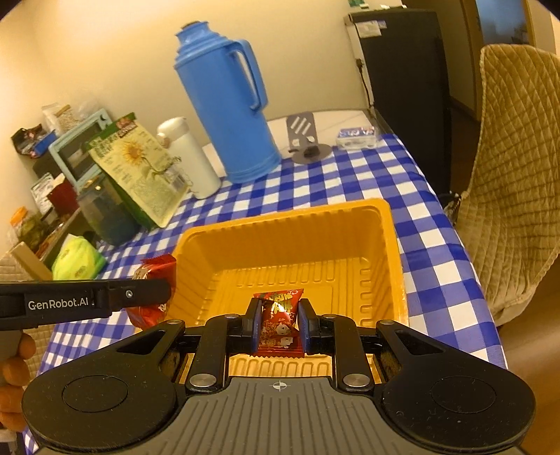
The red candy packet at (278, 315) appears at a camera distance of 13.1cm.
The distance from the camera to the point at (353, 166) is 44.8cm.
Of the point at (305, 287) and the point at (389, 94), the shallower in depth is the point at (305, 287).
